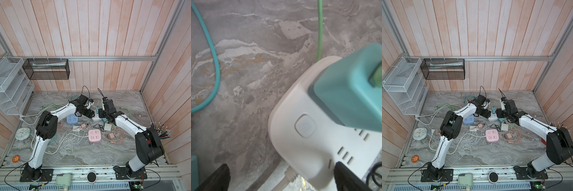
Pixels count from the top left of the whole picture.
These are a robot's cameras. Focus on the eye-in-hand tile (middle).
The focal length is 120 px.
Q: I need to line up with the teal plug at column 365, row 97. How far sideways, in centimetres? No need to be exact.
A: right by 4
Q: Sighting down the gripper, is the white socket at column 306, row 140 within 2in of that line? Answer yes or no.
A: Yes.
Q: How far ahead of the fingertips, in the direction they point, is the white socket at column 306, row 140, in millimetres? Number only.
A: 9
